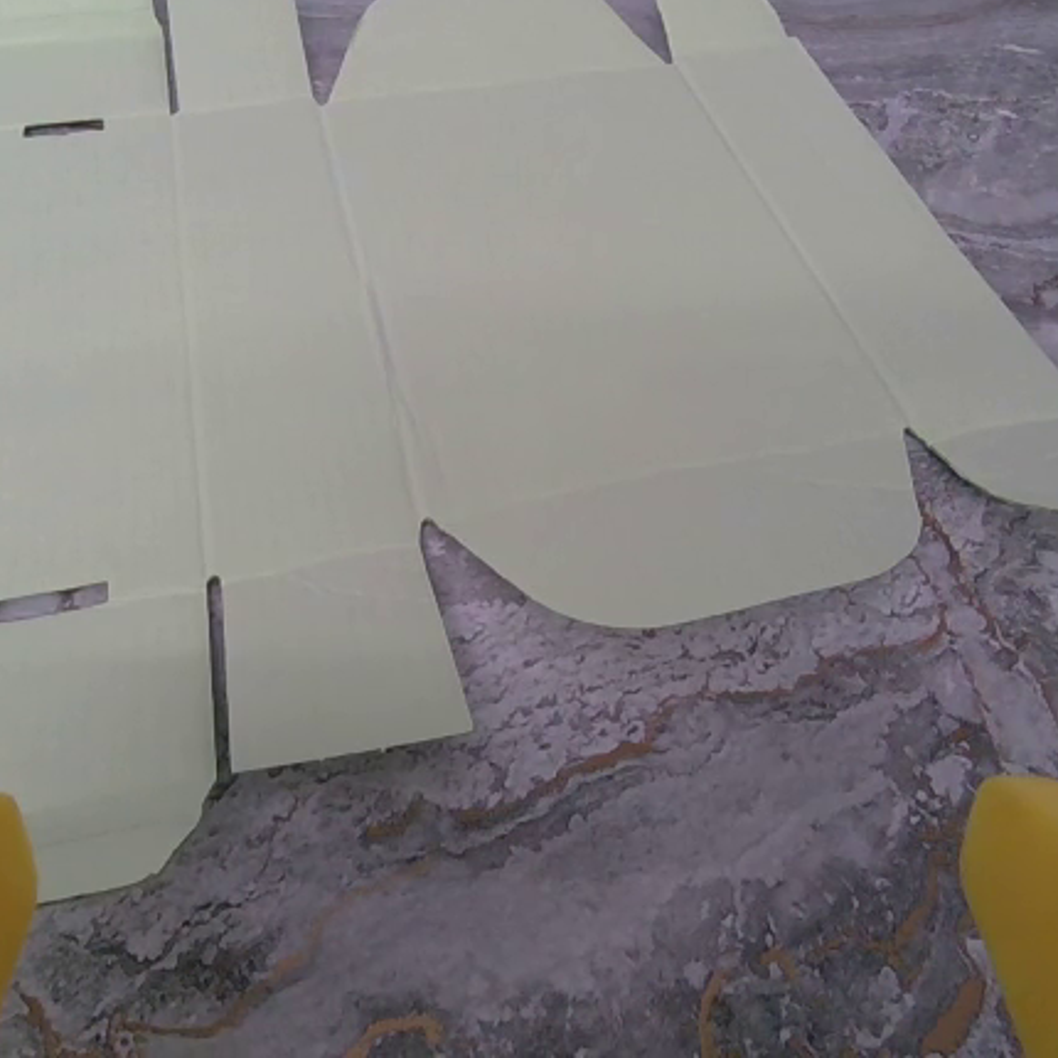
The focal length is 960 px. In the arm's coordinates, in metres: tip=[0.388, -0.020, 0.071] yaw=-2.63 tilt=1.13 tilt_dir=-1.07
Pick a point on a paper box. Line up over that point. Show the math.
Paper box: pixel (313, 345)
Spot straight below the gripper: (487, 966)
Offset right in the picture ≈ -0.037 m
Offset up in the picture ≈ 0.122 m
Picture right, in the arm's axes = (cos(yaw), sin(yaw)) = (cos(-2.63), sin(-2.63)) = (-0.872, -0.490)
Picture up, in the arm's axes = (-sin(yaw), cos(yaw)) = (0.490, -0.872)
Move = offset right × picture right + offset up × picture up = -0.037 × (-0.872, -0.490) + 0.122 × (0.490, -0.872) = (0.092, -0.088) m
Target = tip + move = (0.388, -0.020) + (0.092, -0.088) = (0.480, -0.108) m
Length of the move = √(0.092² + (-0.088)²) = 0.127 m
Lined up to begin with (within 0.02 m)? 0.127 ≥ 0.02, so no
